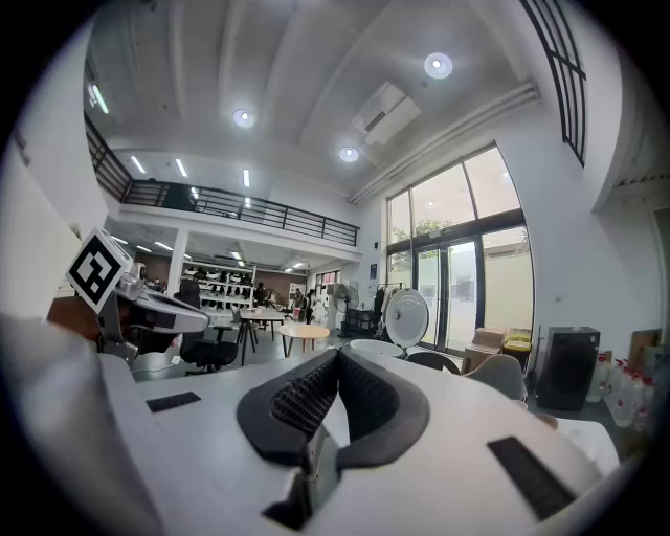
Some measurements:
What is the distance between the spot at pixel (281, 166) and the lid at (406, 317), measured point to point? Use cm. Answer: 1061.7
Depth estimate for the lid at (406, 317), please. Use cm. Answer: 96.6
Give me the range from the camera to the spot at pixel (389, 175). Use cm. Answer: 746.6
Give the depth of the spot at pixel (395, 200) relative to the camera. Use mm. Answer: 8621
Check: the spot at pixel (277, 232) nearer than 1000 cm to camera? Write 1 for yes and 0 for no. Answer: 1
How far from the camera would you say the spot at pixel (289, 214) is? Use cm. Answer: 862.2
